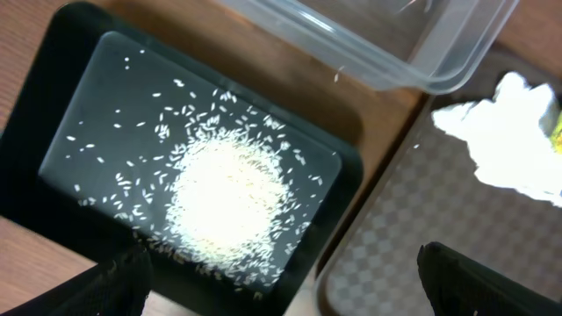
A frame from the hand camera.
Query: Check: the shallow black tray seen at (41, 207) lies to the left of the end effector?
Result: Yes.
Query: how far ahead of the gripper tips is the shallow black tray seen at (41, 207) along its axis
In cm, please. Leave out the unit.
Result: 13.6
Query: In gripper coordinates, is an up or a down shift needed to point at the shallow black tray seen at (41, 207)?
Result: down
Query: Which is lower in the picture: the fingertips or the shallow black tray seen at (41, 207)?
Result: The fingertips.
